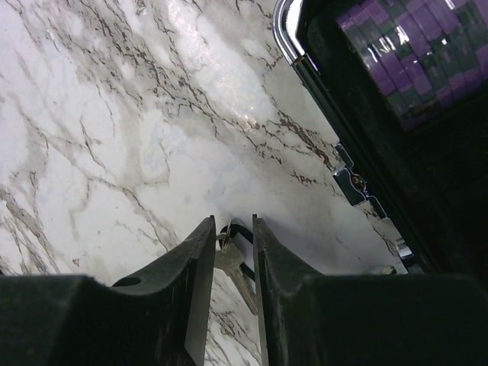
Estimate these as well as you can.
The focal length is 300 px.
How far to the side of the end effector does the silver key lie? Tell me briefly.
My estimate is 0.3 centimeters left.

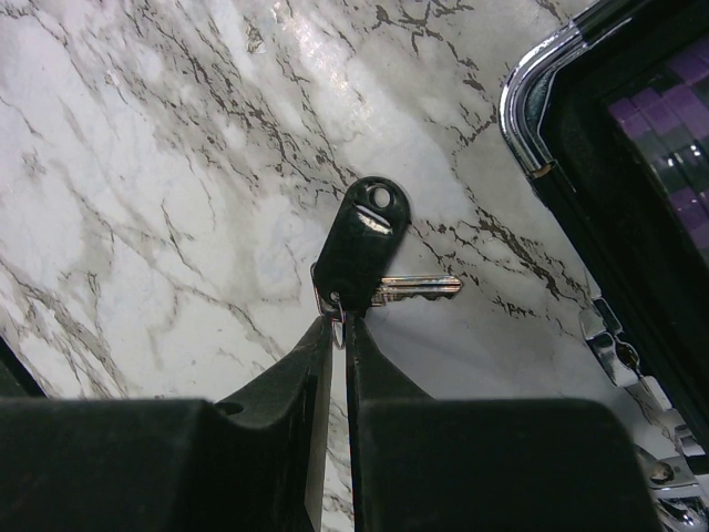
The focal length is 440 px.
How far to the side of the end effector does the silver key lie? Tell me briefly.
My estimate is 3.0 centimeters right.

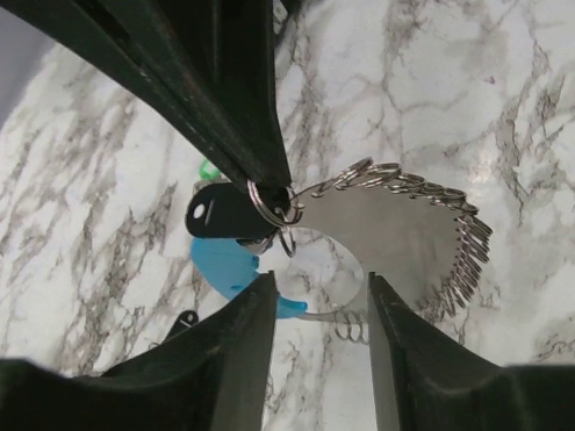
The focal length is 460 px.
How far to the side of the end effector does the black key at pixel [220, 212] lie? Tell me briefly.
My estimate is 3.8 centimeters left.

